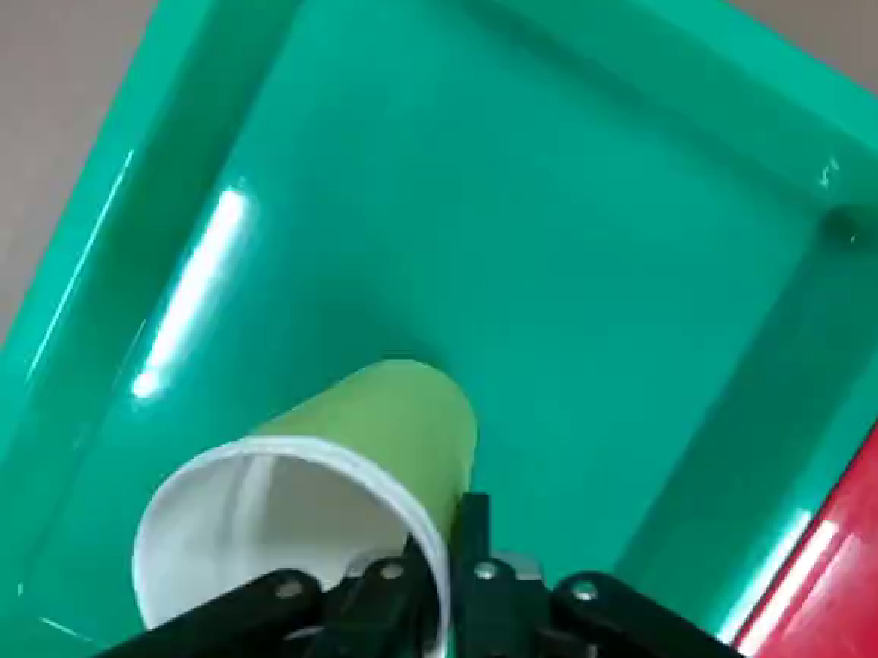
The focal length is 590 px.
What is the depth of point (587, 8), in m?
0.179
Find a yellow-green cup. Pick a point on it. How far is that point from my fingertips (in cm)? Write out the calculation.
Where the fingertips would meet: at (457, 525), depth ≈ 15.6 cm
Yellow-green cup: at (362, 468), depth ≈ 11.2 cm
Ahead = object depth - fingertip depth = 11.2 - 15.6 = -4.4 cm
Right of the fingertips ≈ -1.6 cm
Down from the fingertips ≈ -2.5 cm
Total distance = √(ahead² + right² + down²) = √((-4.4)² + (-1.6)² + (-2.5)²) = 5.3 cm
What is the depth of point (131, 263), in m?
0.192
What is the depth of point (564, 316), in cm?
20.8
